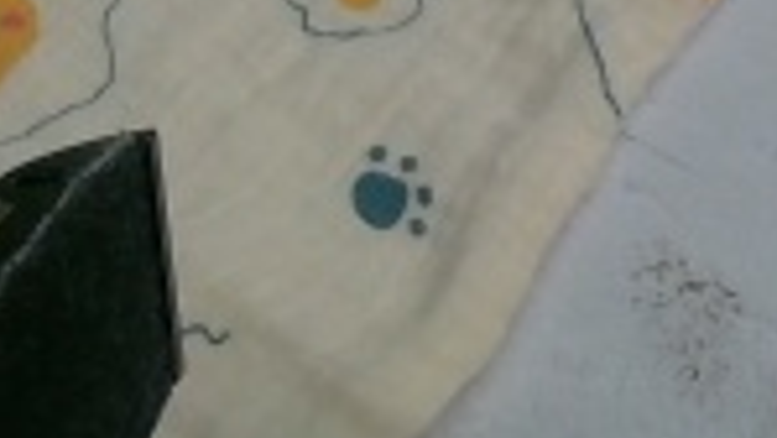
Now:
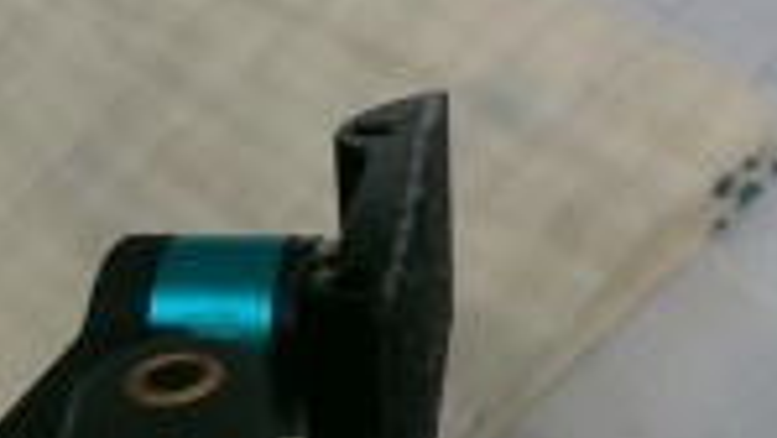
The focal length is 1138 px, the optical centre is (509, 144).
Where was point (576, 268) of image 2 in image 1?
out of view
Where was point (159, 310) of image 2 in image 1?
on the gripper
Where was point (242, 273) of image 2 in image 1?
on the gripper
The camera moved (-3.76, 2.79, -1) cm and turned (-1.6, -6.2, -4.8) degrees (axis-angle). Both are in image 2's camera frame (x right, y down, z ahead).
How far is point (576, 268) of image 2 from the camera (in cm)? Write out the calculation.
In image 1: out of view, so can't triangulate
Depth by eye ~ 16.3 cm
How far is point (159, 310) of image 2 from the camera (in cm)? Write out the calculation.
In image 1: it moves with the camera, so can't triangulate
Depth by eye ~ 7.7 cm
